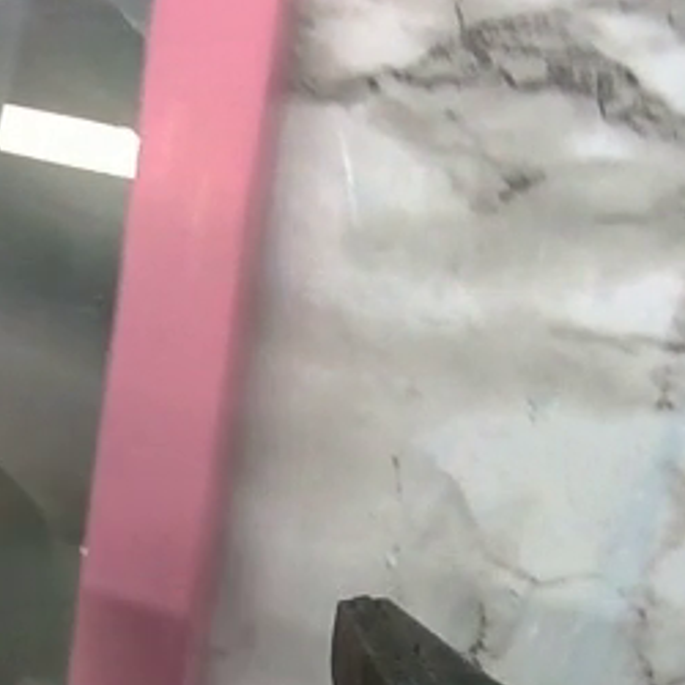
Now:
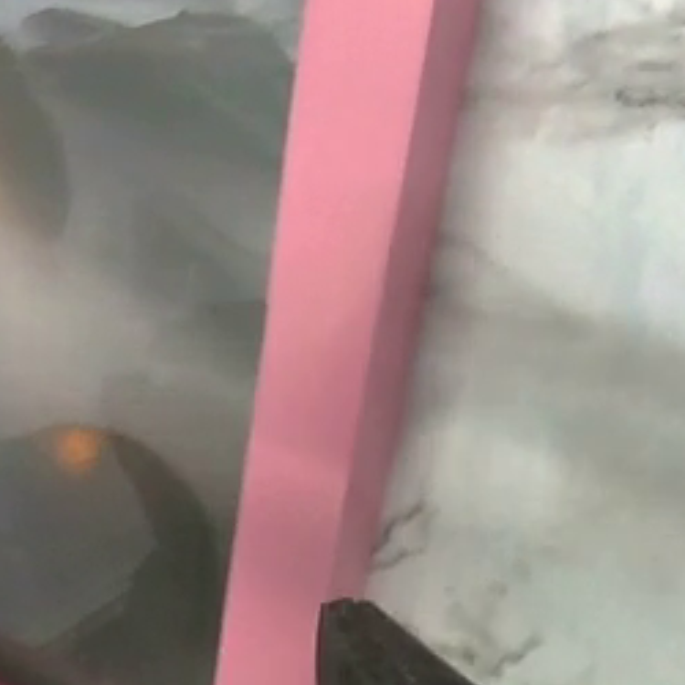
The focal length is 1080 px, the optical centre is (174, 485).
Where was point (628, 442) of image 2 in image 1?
[275, 391]
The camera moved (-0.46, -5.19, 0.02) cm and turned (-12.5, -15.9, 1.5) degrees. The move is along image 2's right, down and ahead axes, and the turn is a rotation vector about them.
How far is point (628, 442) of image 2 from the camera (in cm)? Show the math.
In image 1: (275, 391)
Lens distortion: small
Corrected for the turn = (275, 391) rotated by (12.5, 15.9, -1.5) degrees = (601, 121)
Disparity in y = 121 - 442 = -321 px
Pixels from centre = 121 - 485 = -364 px
Depth = (focal length * move down - pixels from centre * move ahead) / disparity = (1080 * (-5.19) - (-364) * 0.02) / (-321) = (-5605.2 - (-7.28)) / (-321) = -5597.92 / (-321) = 17.4 cm
